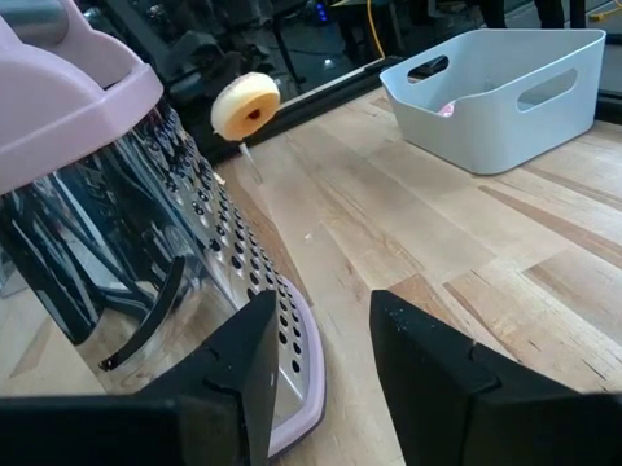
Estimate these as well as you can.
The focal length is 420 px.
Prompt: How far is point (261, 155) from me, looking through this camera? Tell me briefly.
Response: Maybe 65.5cm.

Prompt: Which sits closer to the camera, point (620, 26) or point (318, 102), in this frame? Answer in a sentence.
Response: That would be point (318, 102).

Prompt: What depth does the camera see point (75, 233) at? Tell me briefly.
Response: Somewhere near 16.8cm.

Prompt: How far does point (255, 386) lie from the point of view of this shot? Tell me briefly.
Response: 6.9cm, roughly.

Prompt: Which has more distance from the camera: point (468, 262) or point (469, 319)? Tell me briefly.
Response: Point (468, 262), I'd say.

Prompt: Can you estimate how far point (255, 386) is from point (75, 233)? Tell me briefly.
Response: ~13.4cm

